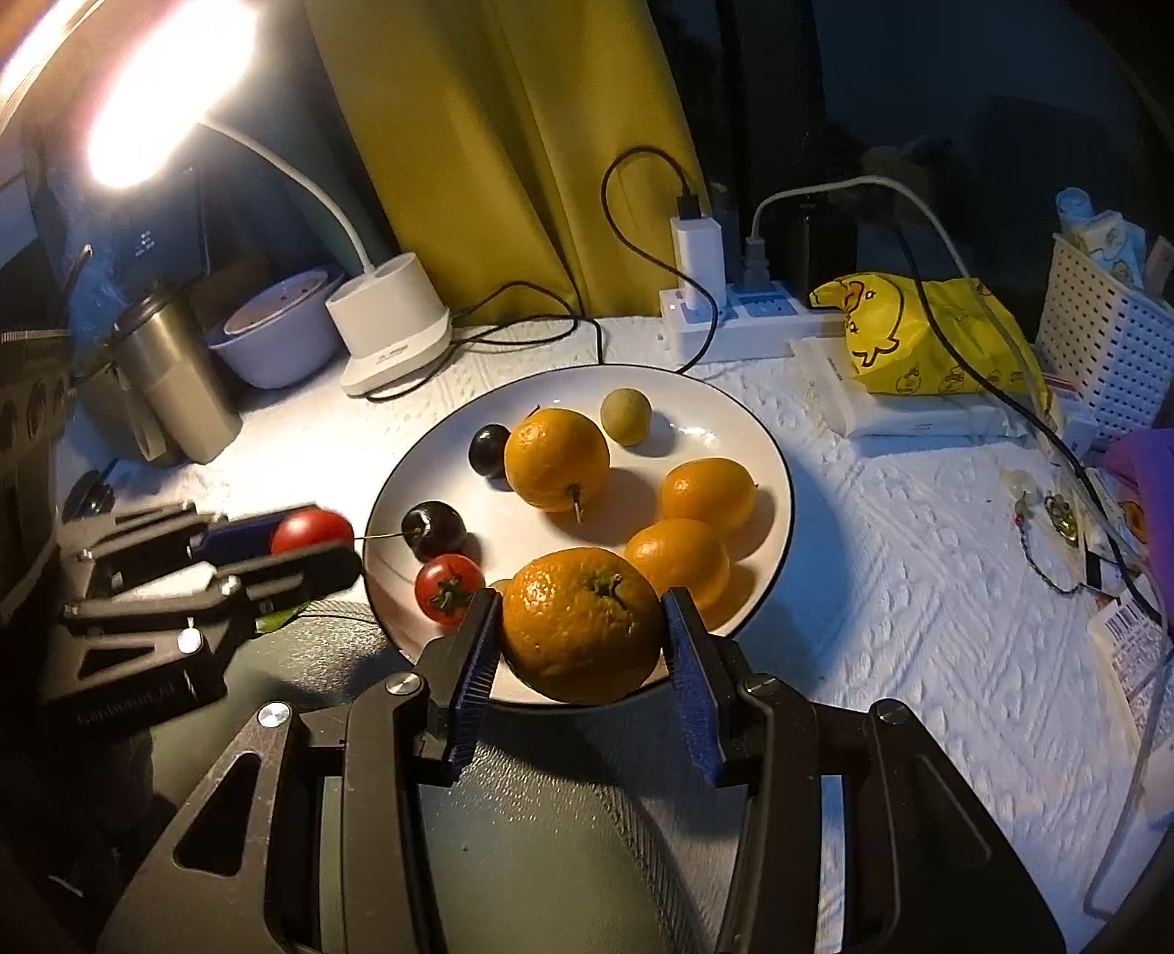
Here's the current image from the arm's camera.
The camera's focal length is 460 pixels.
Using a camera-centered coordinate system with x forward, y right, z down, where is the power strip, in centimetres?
[25.6, 10.9, -9.8]
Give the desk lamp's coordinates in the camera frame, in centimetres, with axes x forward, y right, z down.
[33.9, -15.6, -13.1]
